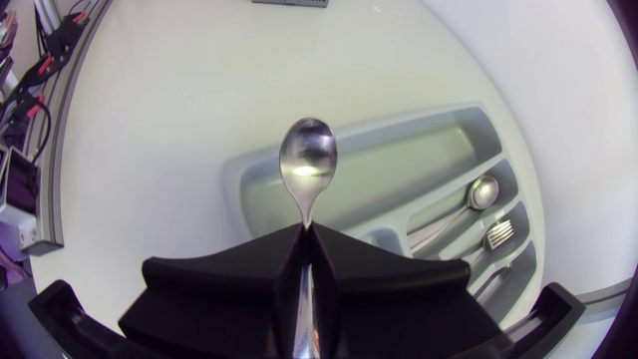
Q: Which is closer to where the photo was taken from, the spot at x=470, y=203 or the spot at x=250, y=26?
A: The closer one is the spot at x=470, y=203.
Q: the depth at the spot at x=291, y=141?
A: The camera is 10.7 centimeters from the spot at x=291, y=141.
Q: So how far away from us is the spot at x=290, y=90 in this picture?
A: Its depth is about 25.8 centimeters.
Q: Tell me the distance from the viewpoint to the spot at x=487, y=172.
A: About 26.0 centimeters from the camera.
Q: Compute the depth of the spot at x=168, y=193 in camera coordinates.
A: The depth is 18.7 centimeters.
Q: Can you tell how far the spot at x=468, y=228 is from the camera?
A: Estimated at 21.4 centimeters.
